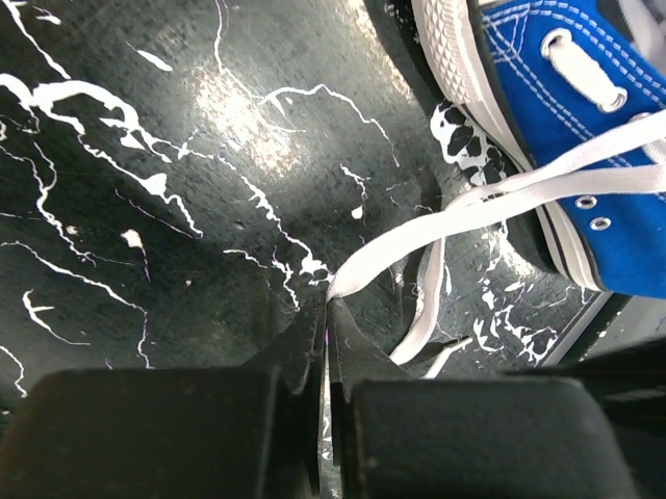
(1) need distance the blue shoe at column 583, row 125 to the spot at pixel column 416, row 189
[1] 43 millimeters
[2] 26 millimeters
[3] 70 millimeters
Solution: 3
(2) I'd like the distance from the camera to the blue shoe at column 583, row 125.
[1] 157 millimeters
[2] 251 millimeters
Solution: 1
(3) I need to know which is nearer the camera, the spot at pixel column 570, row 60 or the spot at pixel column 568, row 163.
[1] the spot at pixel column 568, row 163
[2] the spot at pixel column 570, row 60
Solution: 2
